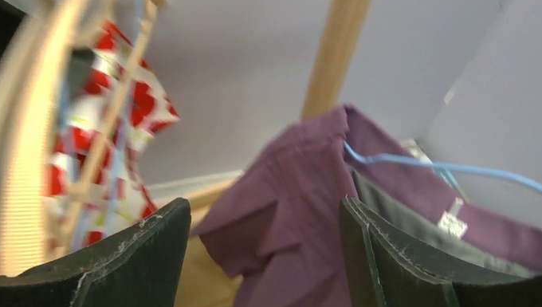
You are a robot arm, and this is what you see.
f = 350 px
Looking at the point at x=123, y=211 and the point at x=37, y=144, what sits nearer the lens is the point at x=37, y=144.
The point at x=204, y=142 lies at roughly 27.9 in from the camera.
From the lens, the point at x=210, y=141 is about 28.0 in away.
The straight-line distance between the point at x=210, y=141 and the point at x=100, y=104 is 14.5 in.
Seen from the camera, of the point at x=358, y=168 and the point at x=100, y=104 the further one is the point at x=100, y=104.
